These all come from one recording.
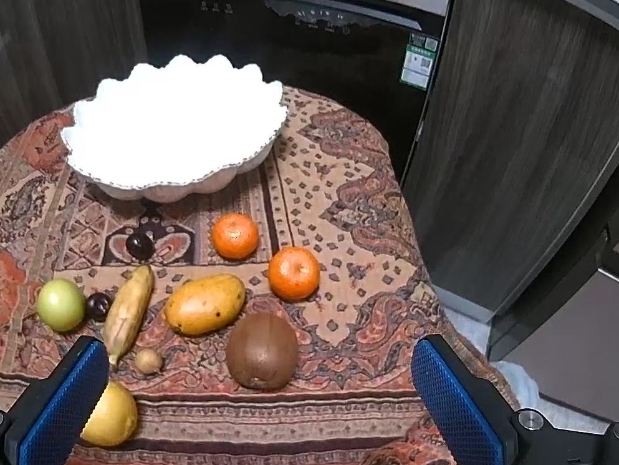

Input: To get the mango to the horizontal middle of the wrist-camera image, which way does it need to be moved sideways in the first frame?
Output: Right.
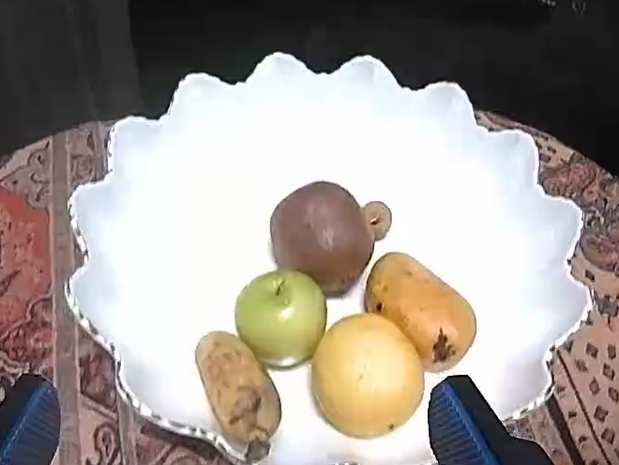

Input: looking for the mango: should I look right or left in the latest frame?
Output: Right.
